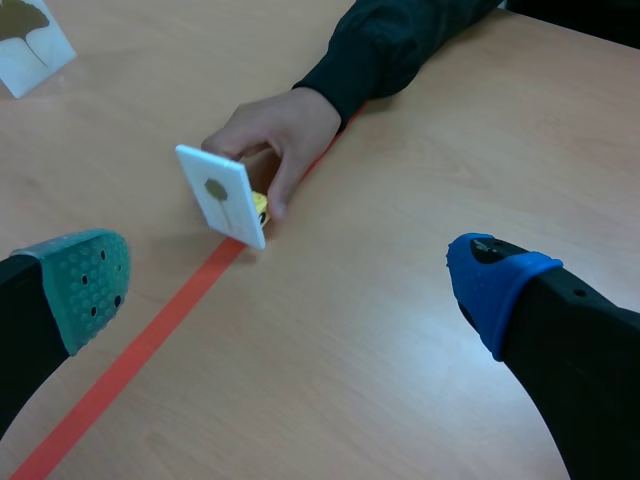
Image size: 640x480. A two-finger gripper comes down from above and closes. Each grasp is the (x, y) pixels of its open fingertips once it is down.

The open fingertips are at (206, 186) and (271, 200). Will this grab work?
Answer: No

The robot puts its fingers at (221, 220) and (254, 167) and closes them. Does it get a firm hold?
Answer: Yes

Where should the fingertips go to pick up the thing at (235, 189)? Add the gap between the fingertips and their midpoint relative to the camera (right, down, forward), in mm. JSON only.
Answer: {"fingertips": [[171, 175], [265, 203]], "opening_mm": 78, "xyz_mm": [-80, -36, 288]}

